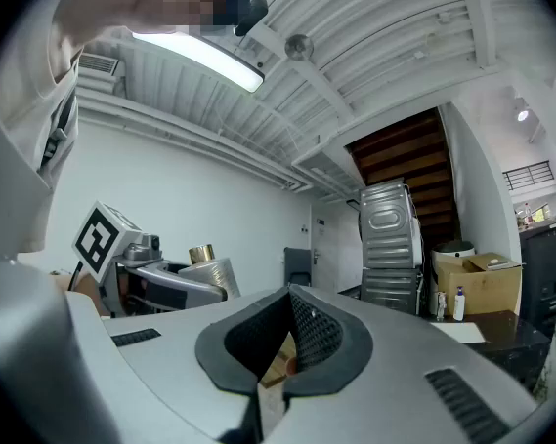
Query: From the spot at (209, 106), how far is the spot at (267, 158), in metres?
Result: 1.040m
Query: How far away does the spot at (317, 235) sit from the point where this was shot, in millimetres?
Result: 3162mm
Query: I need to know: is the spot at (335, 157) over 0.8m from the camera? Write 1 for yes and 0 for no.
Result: 1
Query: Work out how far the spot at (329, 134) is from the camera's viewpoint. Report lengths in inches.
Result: 64.5in
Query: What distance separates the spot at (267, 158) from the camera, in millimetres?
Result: 2018mm
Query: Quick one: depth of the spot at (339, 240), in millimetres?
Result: 3703mm
